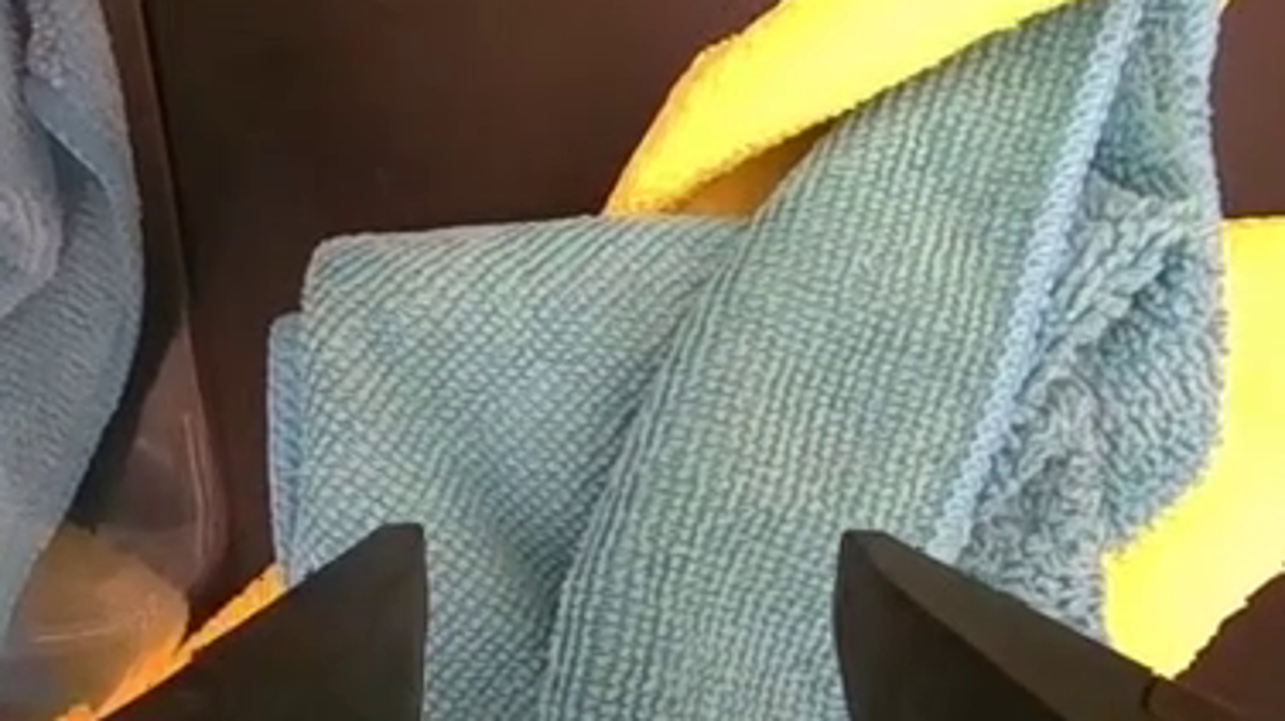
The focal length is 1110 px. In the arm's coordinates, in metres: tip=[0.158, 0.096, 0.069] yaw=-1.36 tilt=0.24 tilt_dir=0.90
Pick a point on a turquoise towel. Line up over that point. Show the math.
Turquoise towel: pixel (811, 442)
Spot straight below the gripper: (657, 511)
Error right in the picture ≈ 0.018 m
Error up in the picture ≈ 0.007 m
Picture right, in the arm's axes = (cos(yaw), sin(yaw)) = (cos(-1.36), sin(-1.36)) = (0.209, -0.978)
Picture up, in the arm's axes = (-sin(yaw), cos(yaw)) = (0.978, 0.209)
Move = error right · picture right + error up · picture up = 0.018 · (0.209, -0.978) + 0.007 · (0.978, 0.209) = (0.011, -0.016) m
Target = tip + move = (0.158, 0.096) + (0.011, -0.016) = (0.169, 0.080) m
Length of the move = √(0.011² + (-0.016)²) = 0.019 m
Lined up before the move (within 0.02 m)? 0.019 < 0.02, so yes
